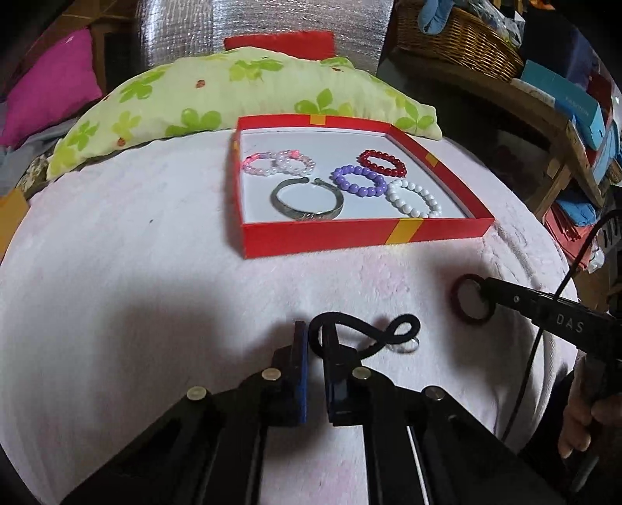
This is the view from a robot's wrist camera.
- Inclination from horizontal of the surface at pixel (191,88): 42°
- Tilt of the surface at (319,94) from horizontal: 66°
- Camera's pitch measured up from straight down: 42°
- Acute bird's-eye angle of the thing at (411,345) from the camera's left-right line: 12°
